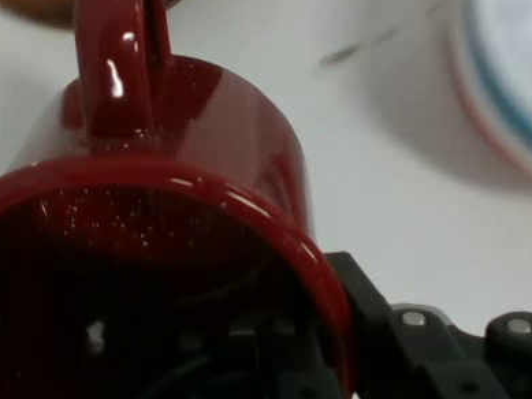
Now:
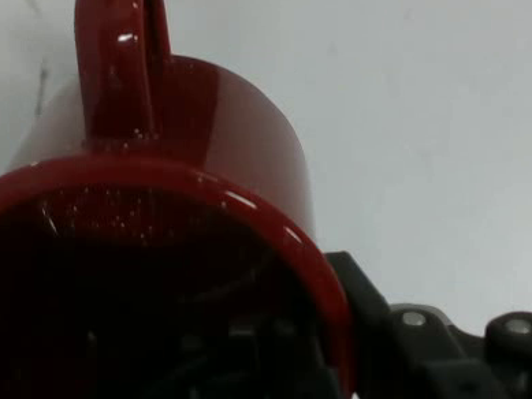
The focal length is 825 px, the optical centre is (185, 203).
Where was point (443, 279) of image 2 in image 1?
hidden
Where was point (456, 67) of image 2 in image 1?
hidden
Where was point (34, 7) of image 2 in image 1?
out of view
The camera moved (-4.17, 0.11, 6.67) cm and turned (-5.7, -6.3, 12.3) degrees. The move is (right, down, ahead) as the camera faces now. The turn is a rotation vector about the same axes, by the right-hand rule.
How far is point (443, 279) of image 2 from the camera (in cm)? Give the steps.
Match in image 1: hidden, so can't triangulate
Estimated depth: about 32.7 cm
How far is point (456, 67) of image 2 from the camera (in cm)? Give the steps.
Match in image 1: hidden, so can't triangulate
Estimated depth: about 32.3 cm
